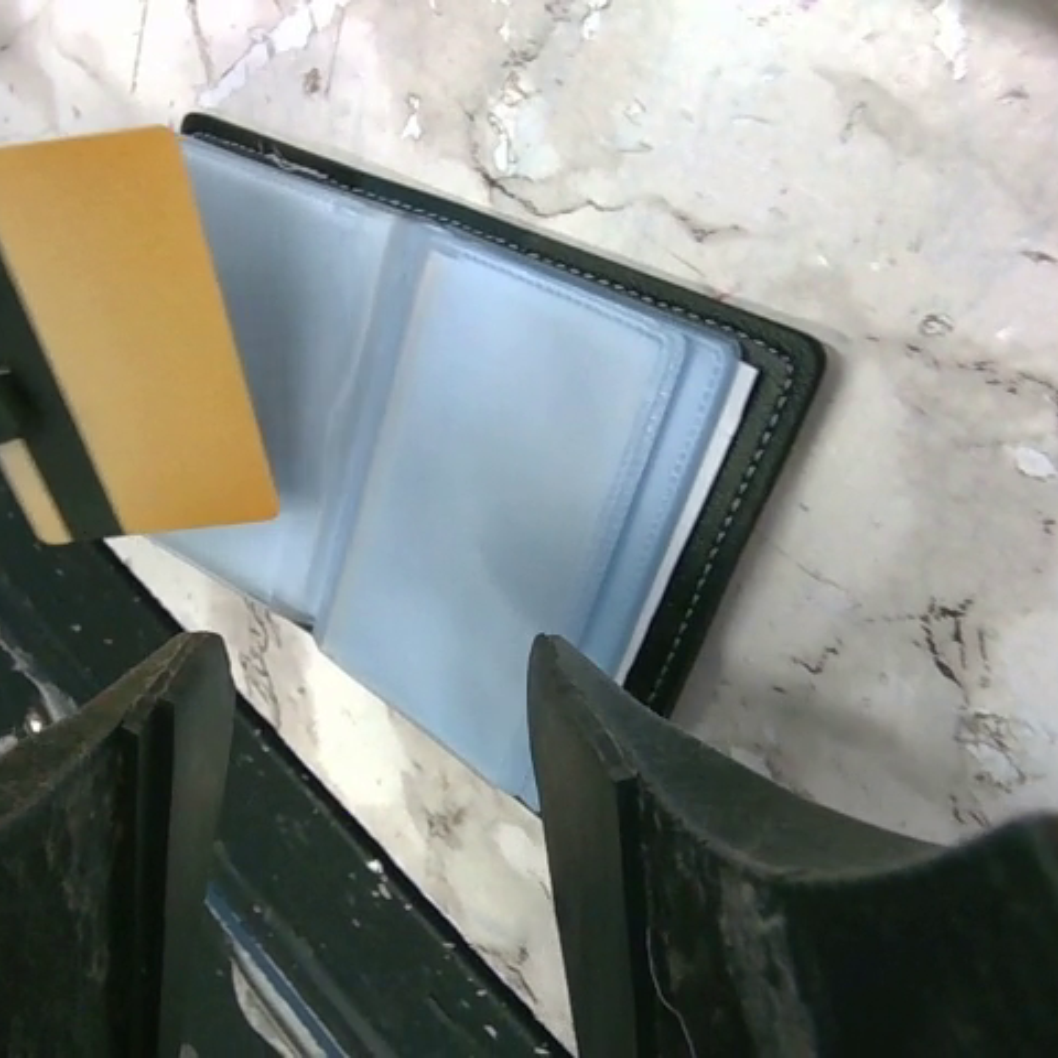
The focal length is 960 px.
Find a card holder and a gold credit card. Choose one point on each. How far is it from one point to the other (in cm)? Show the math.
Card holder: pixel (503, 406), depth ≈ 17.4 cm
Gold credit card: pixel (42, 232), depth ≈ 16.3 cm
Gap in the image plane ≈ 8.5 cm
Depth gap = 17.4 - 16.3 = 1.1 cm
Straight-line distance = sqrt(gap in the image plane^2 + depth gap^2) = sqrt(8.5^2 + 1.1^2) = 8.6 cm
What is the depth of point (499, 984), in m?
0.215
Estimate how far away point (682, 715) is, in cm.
17.3
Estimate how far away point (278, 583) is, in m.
0.225
